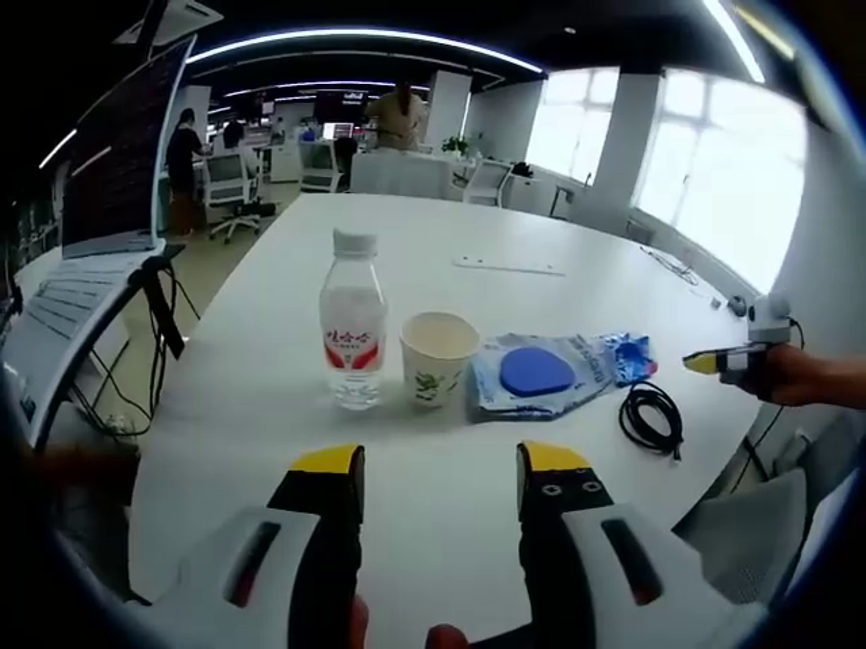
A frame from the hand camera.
measured depth of the paper cup = 27cm
the paper cup_width = 6cm
the paper cup major axis length = 9cm
